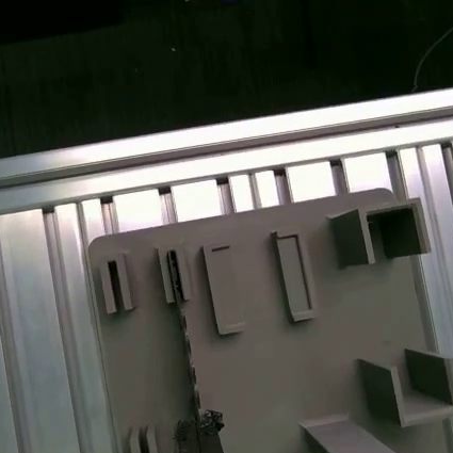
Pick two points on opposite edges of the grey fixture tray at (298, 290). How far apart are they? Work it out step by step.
Actual size ≈ 21.1 cm
Opposite edges: (108, 387), (425, 334)
Size in pixels = √((425 − 108)² + (387 − 334)²) = 321 px
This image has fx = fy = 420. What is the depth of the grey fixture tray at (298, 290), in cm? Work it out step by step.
Depth = focal length × actual size / size in pixels = 420 × 21.1 / 321 = 27.6 cm
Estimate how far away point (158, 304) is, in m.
0.274
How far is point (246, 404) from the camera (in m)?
0.272
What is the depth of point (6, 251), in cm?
28.0
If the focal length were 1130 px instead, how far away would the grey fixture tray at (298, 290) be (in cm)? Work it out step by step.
Depth = focal length × actual size / size in pixels = 1130 × 21.1 / 321 = 74.3 cm
